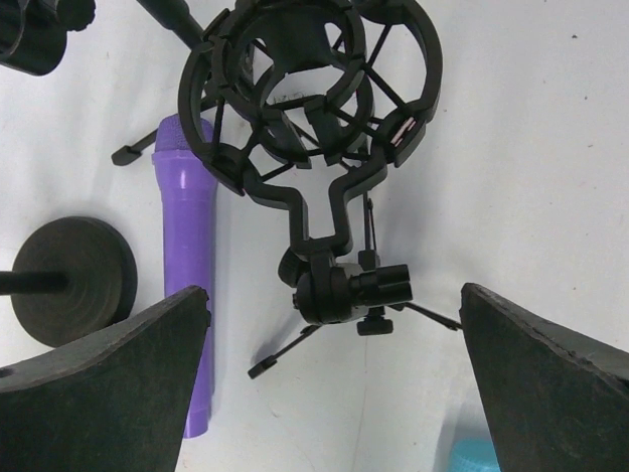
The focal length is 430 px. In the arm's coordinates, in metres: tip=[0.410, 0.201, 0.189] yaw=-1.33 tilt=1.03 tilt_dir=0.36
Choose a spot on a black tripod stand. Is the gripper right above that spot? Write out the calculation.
Black tripod stand: at (342, 287)
Where the gripper would land: (333, 293)
Offset right in the picture ~ 0.007 m
Offset up in the picture ~ 0.001 m
Picture right, in the arm's axes = (cos(yaw), sin(yaw)) = (cos(-1.33), sin(-1.33)) = (0.238, -0.971)
Picture up, in the arm's axes = (-sin(yaw), cos(yaw)) = (0.971, 0.238)
Move = offset right * picture right + offset up * picture up = 0.007 * (0.238, -0.971) + 0.001 * (0.971, 0.238) = (0.003, -0.007) m
New position = tip + move = (0.410, 0.201) + (0.003, -0.007) = (0.413, 0.194) m
Length of the move = sqrt(0.003**2 + (-0.007)**2) = 0.008 m
Lined up (within 0.02 m)? 0.008 < 0.02, so yes
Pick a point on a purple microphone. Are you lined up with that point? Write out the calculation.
Purple microphone: at (185, 231)
Where the gripper would land: (333, 293)
Offset right in the picture ~ -0.136 m
Offset up in the picture ~ 0.046 m
Picture right, in the arm's axes = (cos(yaw), sin(yaw)) = (cos(-1.33), sin(-1.33)) = (0.238, -0.971)
Picture up, in the arm's axes = (-sin(yaw), cos(yaw)) = (0.971, 0.238)
Move = offset right * picture right + offset up * picture up = -0.136 * (0.238, -0.971) + 0.046 * (0.971, 0.238) = (0.012, 0.143) m
New position = tip + move = (0.410, 0.201) + (0.012, 0.143) = (0.422, 0.344) m
Length of the move = sqrt(0.012**2 + 0.143**2) = 0.144 m
Lined up (within 0.02 m)? 0.144 >= 0.02, so no
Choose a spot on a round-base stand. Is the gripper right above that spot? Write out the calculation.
Round-base stand: at (75, 282)
Where the gripper would land: (333, 293)
Offset right in the picture ~ -0.237 m
Offset up in the picture ~ 0.011 m
Picture right, in the arm's axes = (cos(yaw), sin(yaw)) = (cos(-1.33), sin(-1.33)) = (0.238, -0.971)
Picture up, in the arm's axes = (-sin(yaw), cos(yaw)) = (0.971, 0.238)
Move = offset right * picture right + offset up * picture up = -0.237 * (0.238, -0.971) + 0.011 * (0.971, 0.238) = (-0.046, 0.233) m
New position = tip + move = (0.410, 0.201) + (-0.046, 0.233) = (0.364, 0.434) m
Length of the move = sqrt((-0.046)**2 + 0.233**2) = 0.237 m
Lined up (within 0.02 m)? 0.237 >= 0.02, so no
